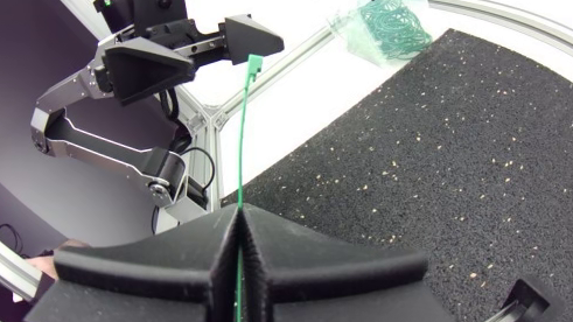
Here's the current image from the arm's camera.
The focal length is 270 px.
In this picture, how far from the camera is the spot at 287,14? 27 inches
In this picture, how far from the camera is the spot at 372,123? 16 inches
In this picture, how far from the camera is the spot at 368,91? 19 inches
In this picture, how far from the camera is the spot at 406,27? 16 inches
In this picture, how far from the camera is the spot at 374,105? 17 inches
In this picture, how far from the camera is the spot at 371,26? 16 inches
